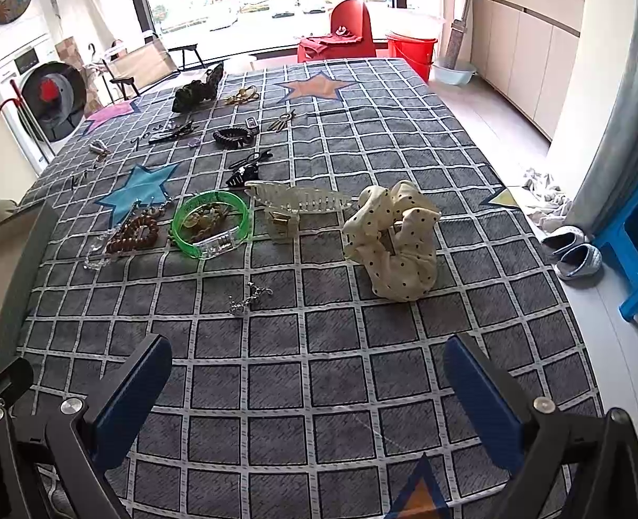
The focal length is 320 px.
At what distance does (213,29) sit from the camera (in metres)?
1.71

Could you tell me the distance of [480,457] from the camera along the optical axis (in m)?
0.16

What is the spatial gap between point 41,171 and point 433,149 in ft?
5.49

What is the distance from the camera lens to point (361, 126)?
1.321ft

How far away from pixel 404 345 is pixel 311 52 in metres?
1.70

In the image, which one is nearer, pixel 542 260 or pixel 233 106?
pixel 542 260

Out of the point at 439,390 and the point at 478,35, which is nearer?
the point at 439,390

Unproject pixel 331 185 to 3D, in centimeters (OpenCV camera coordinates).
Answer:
(1.3, -7.7, 32.8)

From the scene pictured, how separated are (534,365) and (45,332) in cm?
44.2

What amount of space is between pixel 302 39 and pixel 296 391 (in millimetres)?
1900

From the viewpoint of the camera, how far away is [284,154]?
0.37 meters

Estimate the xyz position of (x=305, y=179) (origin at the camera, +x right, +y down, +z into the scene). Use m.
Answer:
(-0.014, -0.085, 0.338)

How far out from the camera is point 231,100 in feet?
1.61

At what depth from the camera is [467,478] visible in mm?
154

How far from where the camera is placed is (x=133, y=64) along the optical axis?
4.447 ft

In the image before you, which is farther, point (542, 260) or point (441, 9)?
point (441, 9)

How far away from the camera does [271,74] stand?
1.860 feet

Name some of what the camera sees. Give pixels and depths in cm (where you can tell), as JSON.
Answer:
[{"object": "small silver chain", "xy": [250, 299]}, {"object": "scrunchie", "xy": [394, 239], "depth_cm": 24.2}]
